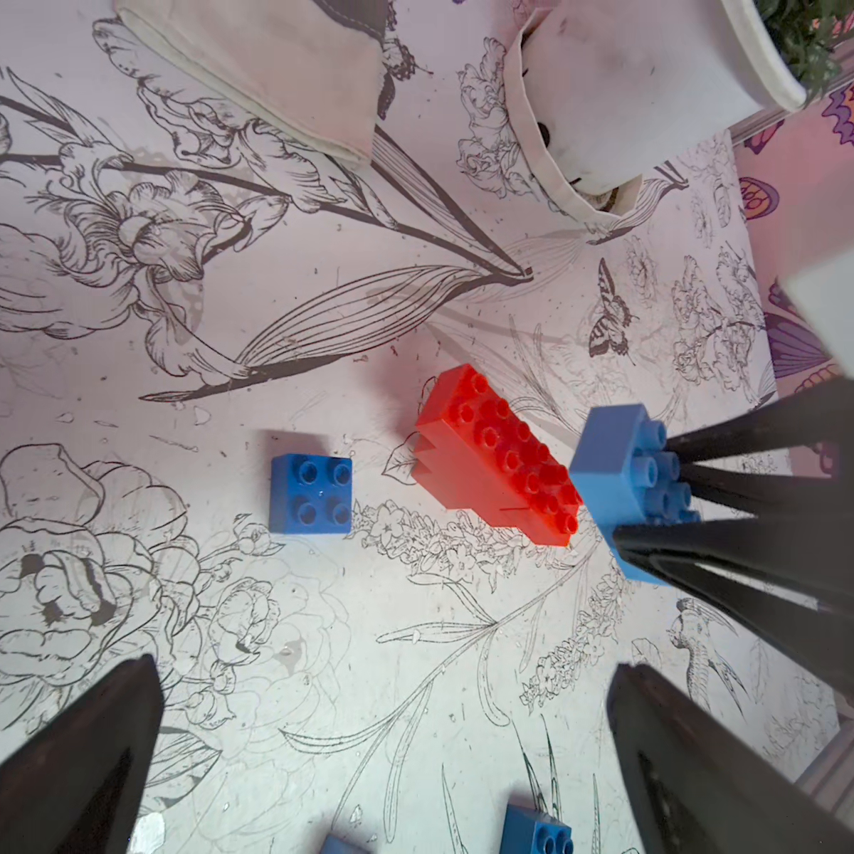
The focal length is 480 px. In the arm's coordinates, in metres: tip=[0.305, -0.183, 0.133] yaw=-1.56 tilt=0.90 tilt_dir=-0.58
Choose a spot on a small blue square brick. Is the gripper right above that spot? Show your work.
Small blue square brick: pixel (313, 482)
Where the gripper would land: (215, 617)
Offset right in the image ~ 0.029 m
Offset up in the image ~ 0.051 m
Image right, in the arm's axes = (cos(yaw), sin(yaw)) = (cos(-1.56), sin(-1.56)) = (0.011, -1.000)
Image up, in the arm's axes = (-sin(yaw), cos(yaw)) = (1.000, 0.011)
Move = offset right * image right + offset up * image up = 0.029 * (0.011, -1.000) + 0.051 * (1.000, 0.011) = (0.051, -0.028) m
New position = tip + move = (0.305, -0.183) + (0.051, -0.028) = (0.356, -0.211) m
Length of the move = sqrt(0.051**2 + (-0.028)**2) = 0.058 m
Lined up (within 0.02 m)? 0.058 >= 0.02, so no
